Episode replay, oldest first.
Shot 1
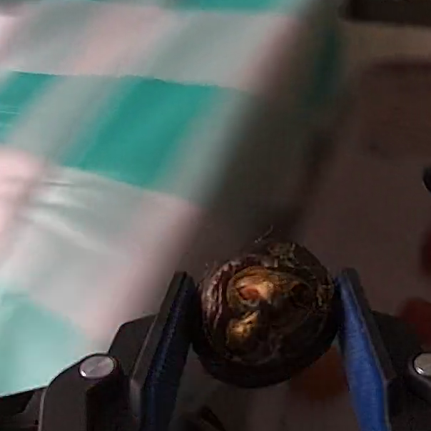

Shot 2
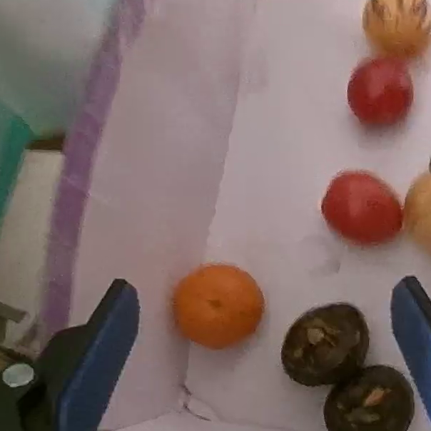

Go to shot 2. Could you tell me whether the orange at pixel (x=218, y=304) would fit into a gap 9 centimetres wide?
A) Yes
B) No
A)

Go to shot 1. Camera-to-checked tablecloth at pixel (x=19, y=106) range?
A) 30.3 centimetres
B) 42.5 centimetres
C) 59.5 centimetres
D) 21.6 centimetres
D)

